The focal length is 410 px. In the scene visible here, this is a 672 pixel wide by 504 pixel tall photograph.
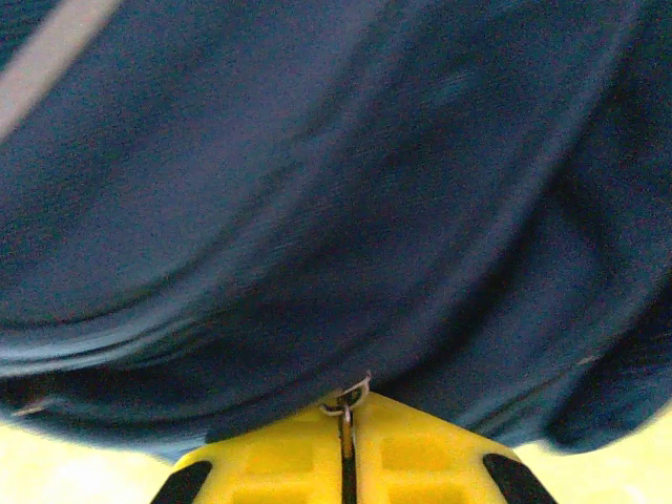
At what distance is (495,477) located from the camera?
0.06m

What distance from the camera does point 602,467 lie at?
163 millimetres

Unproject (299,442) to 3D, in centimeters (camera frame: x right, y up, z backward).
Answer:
(-0.7, -3.3, -7.0)

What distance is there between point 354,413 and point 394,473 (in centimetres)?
1.9

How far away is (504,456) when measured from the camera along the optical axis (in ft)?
0.21

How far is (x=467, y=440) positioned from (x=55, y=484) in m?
0.20

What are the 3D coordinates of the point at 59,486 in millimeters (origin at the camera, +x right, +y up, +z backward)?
(-127, -106, -183)

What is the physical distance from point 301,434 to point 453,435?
26 millimetres

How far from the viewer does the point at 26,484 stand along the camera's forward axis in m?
0.18

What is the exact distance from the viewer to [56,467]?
0.19 meters

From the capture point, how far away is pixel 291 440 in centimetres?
7.0

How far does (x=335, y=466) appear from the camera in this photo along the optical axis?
0.06 m

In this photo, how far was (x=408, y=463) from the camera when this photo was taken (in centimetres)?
6.2

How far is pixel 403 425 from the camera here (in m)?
0.07

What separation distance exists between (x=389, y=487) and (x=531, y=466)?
141 mm

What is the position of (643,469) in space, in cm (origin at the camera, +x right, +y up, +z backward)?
(12.1, -8.7, -16.2)
